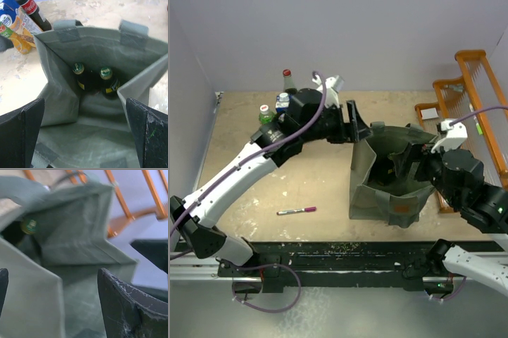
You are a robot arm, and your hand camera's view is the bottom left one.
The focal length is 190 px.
**How far forward of the tool tip is the bag located at (70, 239), along the tool axis (centimetres)? Say it as you would aloud.**
Eighteen centimetres.

**Left or right of the gripper: the bag located at (70, 239)?**
Right.

